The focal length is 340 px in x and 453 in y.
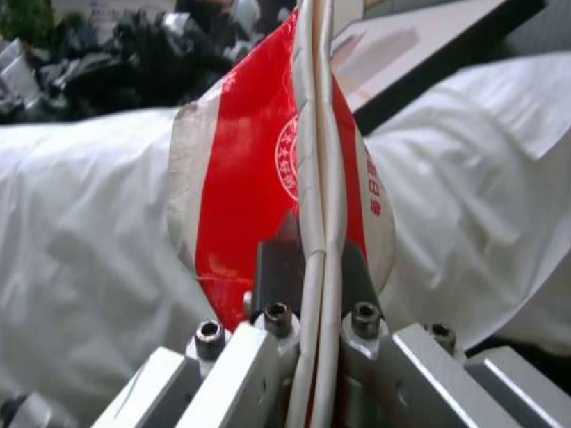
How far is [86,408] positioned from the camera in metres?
0.35

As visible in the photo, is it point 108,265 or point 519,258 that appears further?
point 519,258

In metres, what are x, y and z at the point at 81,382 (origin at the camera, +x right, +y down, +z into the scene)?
(-0.213, 0.132, 0.338)

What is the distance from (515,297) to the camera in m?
0.40

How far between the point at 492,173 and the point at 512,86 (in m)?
0.08

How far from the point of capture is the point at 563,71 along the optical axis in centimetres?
37.3

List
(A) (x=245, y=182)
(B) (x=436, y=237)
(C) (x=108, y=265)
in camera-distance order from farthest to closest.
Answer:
(B) (x=436, y=237) → (C) (x=108, y=265) → (A) (x=245, y=182)

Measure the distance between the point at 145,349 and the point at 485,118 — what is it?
412mm

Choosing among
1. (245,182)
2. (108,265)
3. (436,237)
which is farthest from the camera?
(436,237)

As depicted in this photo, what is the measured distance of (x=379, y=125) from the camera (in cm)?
48.0

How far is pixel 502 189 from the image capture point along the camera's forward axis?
15.00 inches

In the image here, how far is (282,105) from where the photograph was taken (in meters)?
0.15

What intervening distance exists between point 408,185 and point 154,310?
0.943ft

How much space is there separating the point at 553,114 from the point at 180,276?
406mm

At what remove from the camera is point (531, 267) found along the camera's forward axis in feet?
1.27

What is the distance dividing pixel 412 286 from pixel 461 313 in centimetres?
6.9

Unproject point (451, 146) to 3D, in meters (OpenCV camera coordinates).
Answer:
(0.186, -0.057, 0.389)

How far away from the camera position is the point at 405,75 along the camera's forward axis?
0.47m

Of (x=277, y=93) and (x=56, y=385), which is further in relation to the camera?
(x=56, y=385)

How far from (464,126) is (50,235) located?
440 millimetres

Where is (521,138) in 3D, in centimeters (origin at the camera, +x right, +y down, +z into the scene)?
(25.2, -6.0, 37.1)

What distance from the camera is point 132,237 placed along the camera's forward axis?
1.044 ft
